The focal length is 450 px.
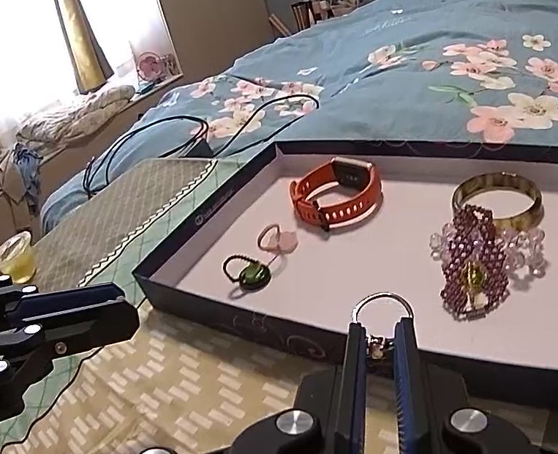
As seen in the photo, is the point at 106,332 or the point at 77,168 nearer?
the point at 106,332

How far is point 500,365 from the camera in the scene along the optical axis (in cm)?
15.2

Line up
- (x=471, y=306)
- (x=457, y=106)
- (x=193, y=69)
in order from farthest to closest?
(x=193, y=69)
(x=457, y=106)
(x=471, y=306)

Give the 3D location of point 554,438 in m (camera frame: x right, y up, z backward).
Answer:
(0.108, -0.089, -0.144)

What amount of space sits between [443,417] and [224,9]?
2903 mm

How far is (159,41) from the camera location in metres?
2.437

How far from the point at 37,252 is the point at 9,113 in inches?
85.31

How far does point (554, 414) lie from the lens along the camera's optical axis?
0.152 metres

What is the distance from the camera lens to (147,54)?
2529mm

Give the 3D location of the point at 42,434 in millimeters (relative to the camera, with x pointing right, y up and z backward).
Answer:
(-159, -129, -239)

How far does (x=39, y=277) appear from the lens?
41.5cm

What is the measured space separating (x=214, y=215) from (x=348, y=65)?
29.70 inches

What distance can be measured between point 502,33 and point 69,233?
2.775ft

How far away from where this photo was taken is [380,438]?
0.179 meters

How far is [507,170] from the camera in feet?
0.947

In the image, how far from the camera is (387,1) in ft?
5.020

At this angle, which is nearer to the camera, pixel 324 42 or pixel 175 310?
pixel 175 310
